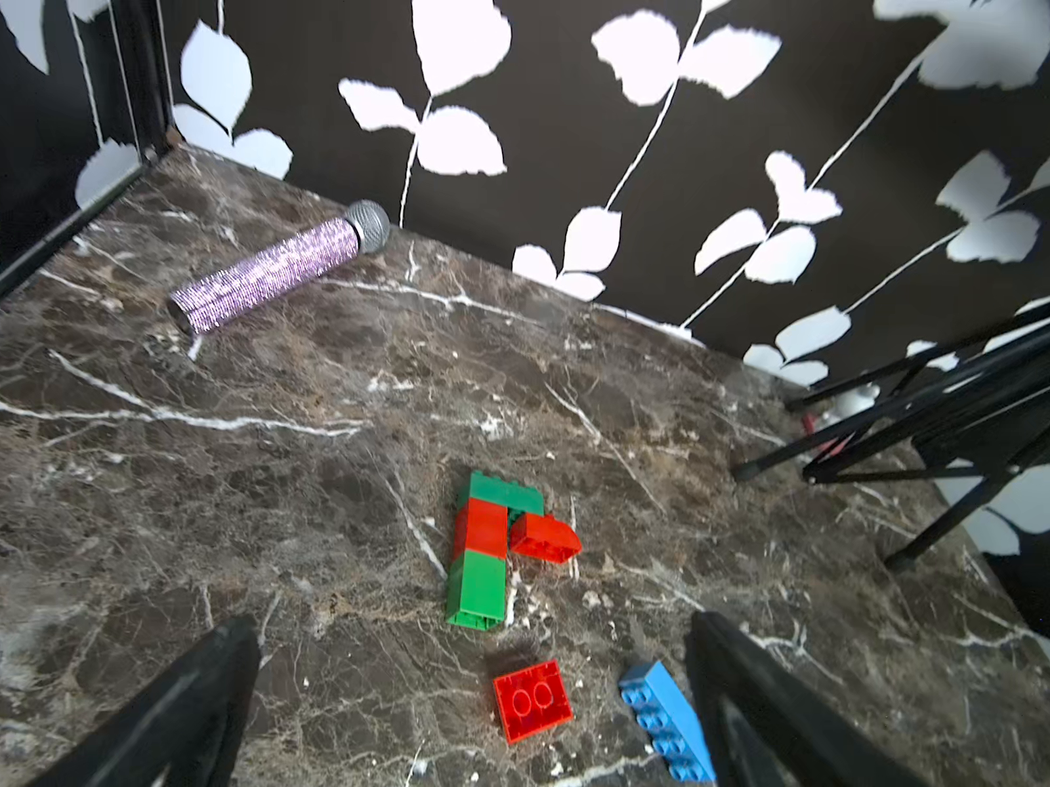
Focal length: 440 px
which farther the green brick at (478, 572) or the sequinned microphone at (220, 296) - the sequinned microphone
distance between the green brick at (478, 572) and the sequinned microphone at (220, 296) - 11.3 inches
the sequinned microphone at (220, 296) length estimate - 9.1 inches
